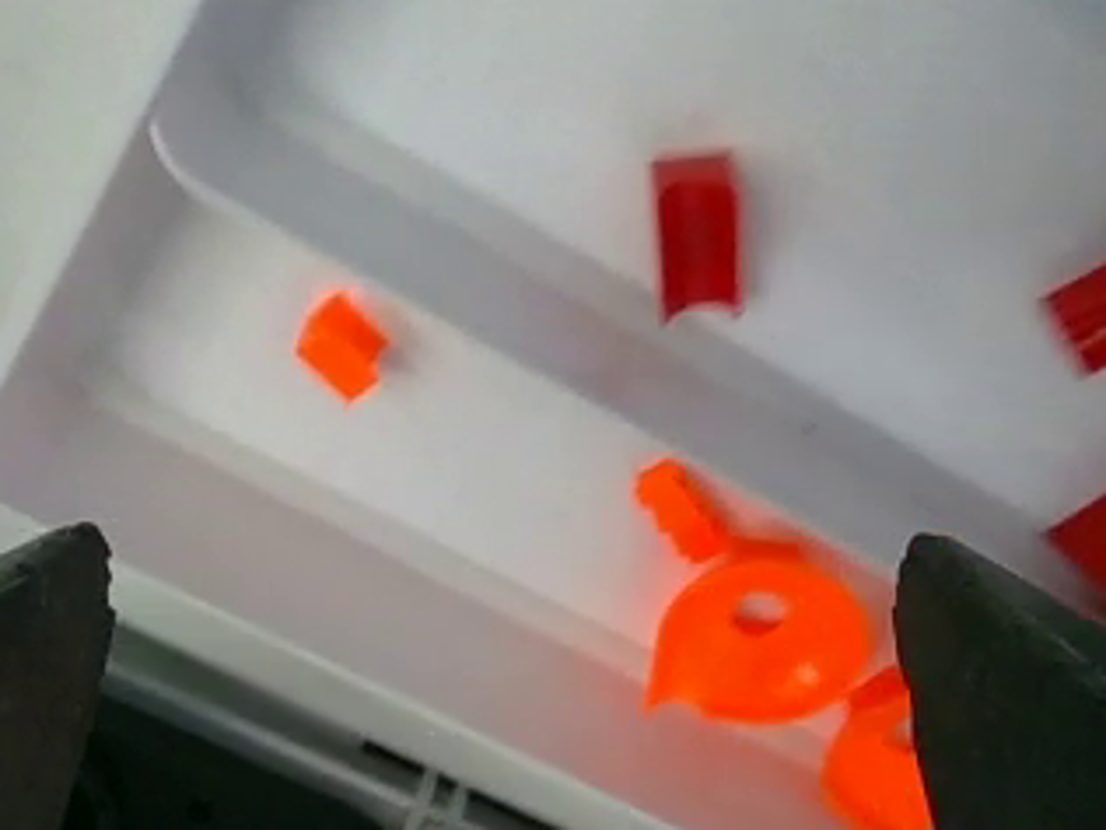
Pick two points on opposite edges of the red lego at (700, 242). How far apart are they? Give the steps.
Physical span ~ 2.8 cm
Edges: (694, 155), (705, 302)
Apparent span = sqrt((705 - 694)**2 + (302 - 155)**2) = 147 px
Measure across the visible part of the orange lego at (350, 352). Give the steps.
Physical span ~ 1.8 cm
Edges: (312, 314), (376, 378)
Apparent span = sqrt((376 - 312)**2 + (378 - 314)**2) = 91 px
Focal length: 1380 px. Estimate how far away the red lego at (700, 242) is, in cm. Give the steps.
Distance = focal length * physical span / apparent span = 1380 * 2.8 / 147 = 26.3 cm
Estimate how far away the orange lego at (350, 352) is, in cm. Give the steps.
Distance = focal length * physical span / apparent span = 1380 * 1.8 / 91 = 27.3 cm
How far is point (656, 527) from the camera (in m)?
0.310
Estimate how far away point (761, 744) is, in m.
0.331
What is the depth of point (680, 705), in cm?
32.7
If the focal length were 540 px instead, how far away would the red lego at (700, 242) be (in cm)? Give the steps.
Distance = focal length * physical span / apparent span = 540 * 2.8 / 147 = 10.3 cm
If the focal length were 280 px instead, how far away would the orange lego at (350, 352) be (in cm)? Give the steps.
Distance = focal length * physical span / apparent span = 280 * 1.8 / 91 = 5.5 cm
